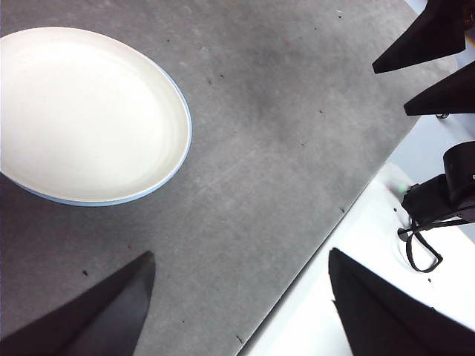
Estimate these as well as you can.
Report the distance the white plate at (85, 112) lies ahead of the fingertips along the gripper's heading.
About 21.1 centimeters

How big is the sideways gap from the hand to the white plate at (85, 112), and which way?
Left: 14.7 centimeters

